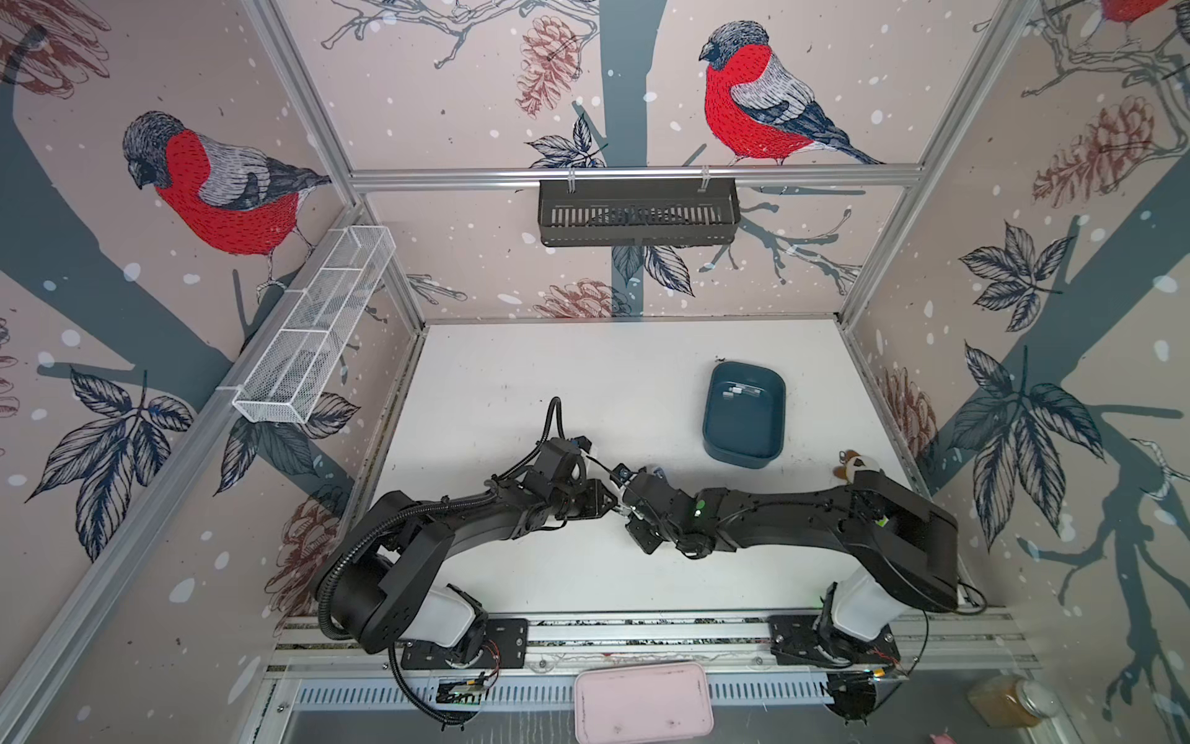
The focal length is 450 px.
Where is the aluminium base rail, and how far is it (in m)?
(759, 659), 0.730 m
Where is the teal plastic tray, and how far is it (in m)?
(744, 404), 1.060 m
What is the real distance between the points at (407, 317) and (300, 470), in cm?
51.3
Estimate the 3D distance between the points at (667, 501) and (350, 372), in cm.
74.4
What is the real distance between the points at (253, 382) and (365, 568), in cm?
39.6
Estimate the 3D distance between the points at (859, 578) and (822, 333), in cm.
76.6
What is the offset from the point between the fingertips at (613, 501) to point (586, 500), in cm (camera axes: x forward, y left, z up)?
-9.1, 4.9, 3.2
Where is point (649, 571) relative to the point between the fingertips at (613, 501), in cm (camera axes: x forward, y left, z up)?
-5.3, -6.7, -11.1
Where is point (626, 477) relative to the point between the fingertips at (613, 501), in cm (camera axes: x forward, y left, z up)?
-11.7, -2.1, 7.8
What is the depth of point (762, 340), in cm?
119.7
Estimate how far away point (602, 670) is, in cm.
71.8
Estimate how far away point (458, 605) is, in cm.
61.2
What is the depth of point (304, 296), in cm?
78.2
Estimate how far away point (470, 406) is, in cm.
106.8
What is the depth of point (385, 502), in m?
0.481
